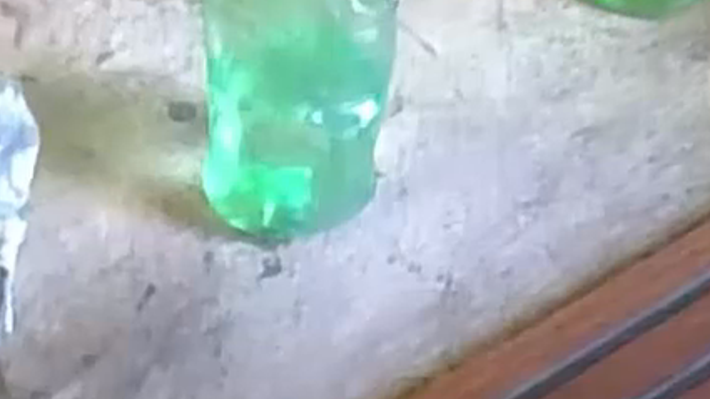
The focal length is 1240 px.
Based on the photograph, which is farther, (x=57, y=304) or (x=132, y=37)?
(x=132, y=37)

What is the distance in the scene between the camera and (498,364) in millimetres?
537

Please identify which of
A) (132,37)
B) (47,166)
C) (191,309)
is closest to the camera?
(191,309)

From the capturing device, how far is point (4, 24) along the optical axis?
0.743m

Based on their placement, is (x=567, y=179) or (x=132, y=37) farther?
(x=132, y=37)

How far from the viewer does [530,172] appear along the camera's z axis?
25.05 inches

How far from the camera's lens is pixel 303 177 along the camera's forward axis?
0.592 m

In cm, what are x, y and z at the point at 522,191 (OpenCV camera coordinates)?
(8.3, -0.4, 62.6)

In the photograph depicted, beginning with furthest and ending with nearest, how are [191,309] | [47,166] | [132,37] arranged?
[132,37] > [47,166] > [191,309]

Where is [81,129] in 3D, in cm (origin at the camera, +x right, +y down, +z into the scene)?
(-15.0, -3.8, 67.0)

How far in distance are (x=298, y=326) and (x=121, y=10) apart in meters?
0.275

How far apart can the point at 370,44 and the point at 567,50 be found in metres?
0.192

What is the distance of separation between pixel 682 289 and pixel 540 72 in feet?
0.583

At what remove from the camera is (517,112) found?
2.205 ft

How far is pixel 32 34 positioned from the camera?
2.452ft

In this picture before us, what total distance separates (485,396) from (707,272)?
123 millimetres

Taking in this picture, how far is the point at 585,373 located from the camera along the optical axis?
52.7 centimetres

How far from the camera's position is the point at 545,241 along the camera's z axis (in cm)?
60.4

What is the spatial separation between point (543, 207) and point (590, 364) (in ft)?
0.357

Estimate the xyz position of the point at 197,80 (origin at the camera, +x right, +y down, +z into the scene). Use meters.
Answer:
(-0.089, -0.067, 0.700)

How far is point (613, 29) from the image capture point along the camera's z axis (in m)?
0.711

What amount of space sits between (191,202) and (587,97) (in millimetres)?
222

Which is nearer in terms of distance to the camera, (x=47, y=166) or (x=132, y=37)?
(x=47, y=166)
